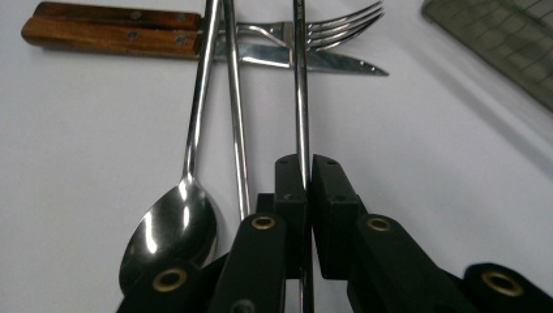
Q1. How much distance separates the camera from the fork near (326, 26)? Measure in millimeters. Format: JSON
A1. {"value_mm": 164}

Q2. What's the range from the camera to pixel (371, 144)? Measure in millimeters. Format: JSON
A2. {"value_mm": 137}

Q3. Camera-wise, pixel (78, 202) or pixel (395, 56), which is closer? Format: JSON
A3. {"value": "pixel (78, 202)"}

Q4. Guess how far the spoon near (171, 228) is from the lens. Measure in millimeters. Format: JSON
A4. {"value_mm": 95}

Q5. What's the distance to pixel (402, 200) from the camera position? Measure in millimeters. Format: JSON
A5. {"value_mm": 125}

